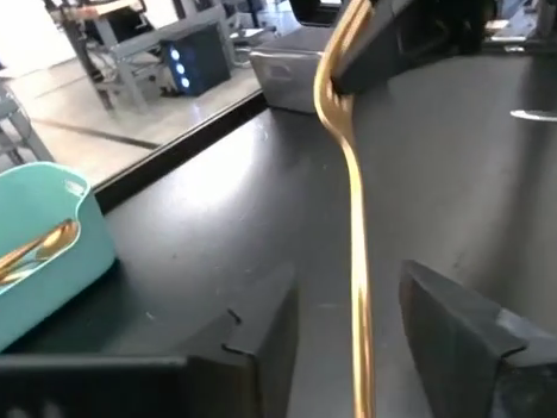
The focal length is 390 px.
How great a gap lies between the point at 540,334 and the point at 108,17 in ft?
11.910

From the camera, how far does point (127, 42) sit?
124.80 inches

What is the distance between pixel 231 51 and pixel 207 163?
138.56 inches

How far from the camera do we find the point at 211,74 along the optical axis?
3513 millimetres

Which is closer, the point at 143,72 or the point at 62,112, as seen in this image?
the point at 143,72

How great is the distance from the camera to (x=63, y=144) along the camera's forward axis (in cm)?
327.8

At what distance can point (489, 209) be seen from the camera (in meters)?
0.315

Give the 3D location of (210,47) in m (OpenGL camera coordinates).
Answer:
(-0.587, 1.413, -3.431)

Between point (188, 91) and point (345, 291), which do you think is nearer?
point (345, 291)

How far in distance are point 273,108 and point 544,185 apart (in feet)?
1.318

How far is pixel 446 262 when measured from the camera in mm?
281

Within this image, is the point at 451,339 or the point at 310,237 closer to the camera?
the point at 451,339

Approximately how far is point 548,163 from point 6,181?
0.533 metres

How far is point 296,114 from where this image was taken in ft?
1.875

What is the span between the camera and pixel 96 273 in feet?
1.186

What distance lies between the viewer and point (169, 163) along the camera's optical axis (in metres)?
0.531

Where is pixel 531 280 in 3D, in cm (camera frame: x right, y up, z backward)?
(17.4, -4.9, -24.9)
